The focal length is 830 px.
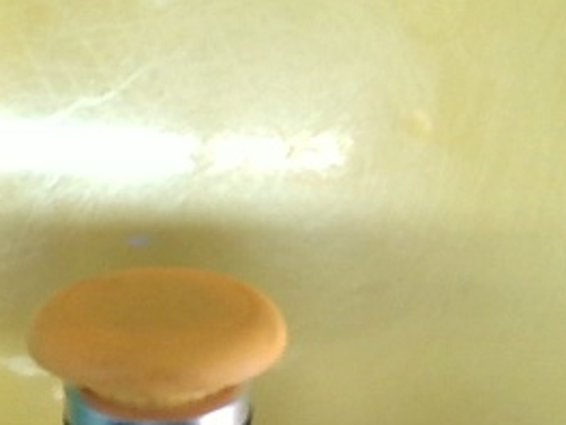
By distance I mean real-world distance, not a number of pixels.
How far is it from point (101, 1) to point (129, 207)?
48mm

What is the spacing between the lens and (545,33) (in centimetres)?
21.2

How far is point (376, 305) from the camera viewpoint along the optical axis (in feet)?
0.675

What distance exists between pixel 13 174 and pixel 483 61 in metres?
0.116

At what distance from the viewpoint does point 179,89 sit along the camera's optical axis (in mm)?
198

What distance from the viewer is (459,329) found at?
8.24 inches

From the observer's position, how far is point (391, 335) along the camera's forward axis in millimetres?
207

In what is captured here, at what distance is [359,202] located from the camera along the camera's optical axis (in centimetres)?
20.5

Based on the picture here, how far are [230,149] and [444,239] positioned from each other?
0.057 meters

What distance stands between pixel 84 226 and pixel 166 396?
0.084 m

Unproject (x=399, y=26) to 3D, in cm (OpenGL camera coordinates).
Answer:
(2.8, 4.4, -20.6)

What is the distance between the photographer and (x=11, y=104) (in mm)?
191

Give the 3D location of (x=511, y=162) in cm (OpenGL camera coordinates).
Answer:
(5.6, 1.2, -21.1)

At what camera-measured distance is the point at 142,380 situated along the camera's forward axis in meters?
0.119

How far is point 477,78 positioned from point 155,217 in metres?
0.085

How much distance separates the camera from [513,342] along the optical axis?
212 mm

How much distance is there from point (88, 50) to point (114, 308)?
0.262 feet

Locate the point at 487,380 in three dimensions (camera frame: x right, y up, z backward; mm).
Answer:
(51, -43, -211)
